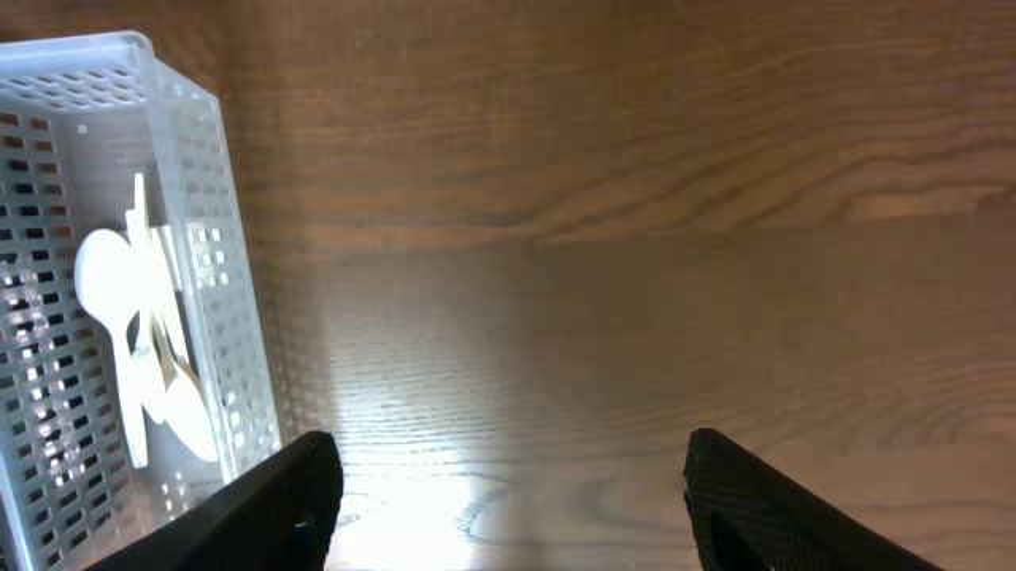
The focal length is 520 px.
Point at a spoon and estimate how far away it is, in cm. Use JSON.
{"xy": [107, 286], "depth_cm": 34.0}
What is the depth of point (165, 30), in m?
0.332
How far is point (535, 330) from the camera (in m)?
0.371
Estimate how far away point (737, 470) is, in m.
0.076
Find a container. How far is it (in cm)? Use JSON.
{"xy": [107, 118], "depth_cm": 33.4}
